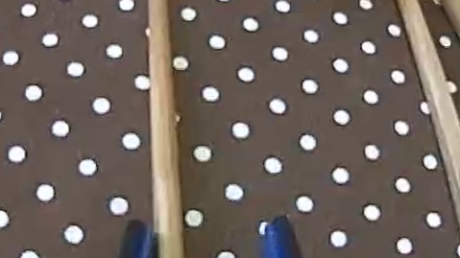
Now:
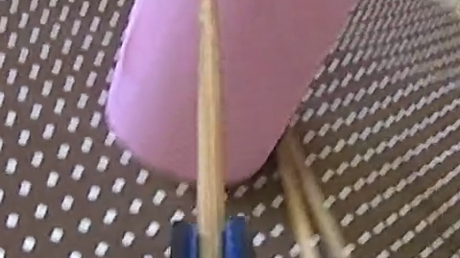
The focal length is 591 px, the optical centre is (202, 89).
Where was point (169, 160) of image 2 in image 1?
out of view
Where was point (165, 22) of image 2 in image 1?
out of view
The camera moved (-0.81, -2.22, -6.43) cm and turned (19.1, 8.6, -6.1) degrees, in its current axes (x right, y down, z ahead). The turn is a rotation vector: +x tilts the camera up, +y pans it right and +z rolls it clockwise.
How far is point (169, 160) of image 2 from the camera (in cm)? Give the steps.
Same point in image 1: out of view, so can't triangulate
Estimated depth: about 22.7 cm
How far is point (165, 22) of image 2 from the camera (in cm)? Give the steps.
Same point in image 1: out of view, so can't triangulate
Estimated depth: about 19.8 cm
